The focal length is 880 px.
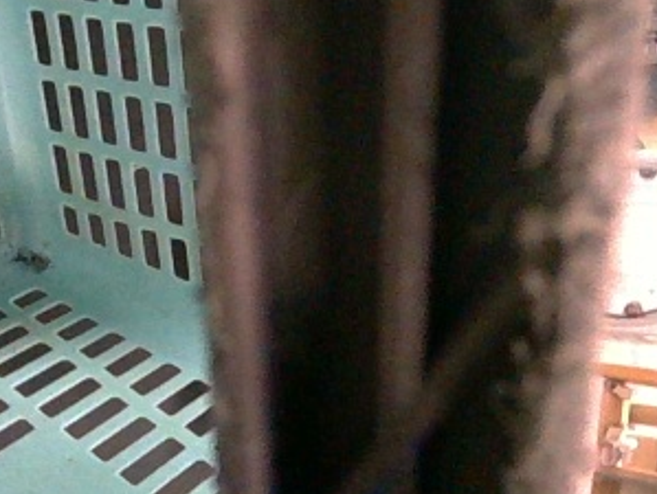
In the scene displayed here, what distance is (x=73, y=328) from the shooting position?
33.9cm

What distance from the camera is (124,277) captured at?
345mm

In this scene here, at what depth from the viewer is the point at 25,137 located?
346mm

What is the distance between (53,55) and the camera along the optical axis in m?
0.32

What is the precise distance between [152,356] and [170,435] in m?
0.04

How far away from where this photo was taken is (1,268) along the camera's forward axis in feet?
1.17

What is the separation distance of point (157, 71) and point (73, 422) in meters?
0.12

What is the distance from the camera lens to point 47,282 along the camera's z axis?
0.36m

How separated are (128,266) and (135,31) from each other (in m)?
0.10

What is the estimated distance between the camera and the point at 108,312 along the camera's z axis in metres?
0.34

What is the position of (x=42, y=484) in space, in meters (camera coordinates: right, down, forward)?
(-0.091, 0.076, 0.277)

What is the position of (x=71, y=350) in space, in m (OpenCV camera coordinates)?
(-0.097, 0.039, 0.328)

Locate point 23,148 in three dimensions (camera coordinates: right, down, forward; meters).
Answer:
(-0.123, -0.040, 0.348)

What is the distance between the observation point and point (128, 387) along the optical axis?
313 mm

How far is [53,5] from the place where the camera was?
31.2cm
